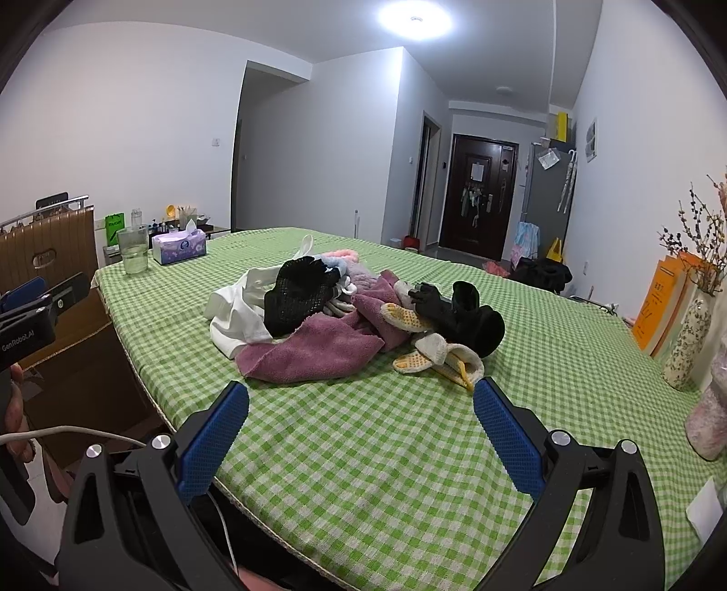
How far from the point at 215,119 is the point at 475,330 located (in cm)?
317.7

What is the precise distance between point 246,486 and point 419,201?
13.684 feet

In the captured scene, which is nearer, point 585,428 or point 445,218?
point 585,428

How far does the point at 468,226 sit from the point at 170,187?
14.878ft

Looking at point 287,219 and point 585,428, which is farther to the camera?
point 287,219

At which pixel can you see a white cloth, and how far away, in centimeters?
(236, 313), 29.9 centimeters

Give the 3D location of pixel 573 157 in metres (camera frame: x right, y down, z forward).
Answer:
(2.284, -1.553, 2.066)

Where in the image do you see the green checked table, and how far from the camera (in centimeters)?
[363, 454], 19.9 centimeters

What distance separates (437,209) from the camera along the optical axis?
459.0cm

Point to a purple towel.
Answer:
(314, 350)

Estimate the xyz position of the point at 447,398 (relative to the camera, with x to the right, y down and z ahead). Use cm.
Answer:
(9.0, 10.1, 26.9)

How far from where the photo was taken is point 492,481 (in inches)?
6.75

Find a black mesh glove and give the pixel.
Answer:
[299,296]

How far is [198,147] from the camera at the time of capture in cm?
217.0

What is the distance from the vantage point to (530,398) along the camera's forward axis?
10.58 inches

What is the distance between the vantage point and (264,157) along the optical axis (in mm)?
3628

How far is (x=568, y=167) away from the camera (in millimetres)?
2142

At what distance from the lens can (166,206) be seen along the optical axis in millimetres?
2120

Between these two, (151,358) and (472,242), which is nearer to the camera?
(151,358)

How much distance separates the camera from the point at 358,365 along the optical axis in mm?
289

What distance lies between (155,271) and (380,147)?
286.7 centimetres
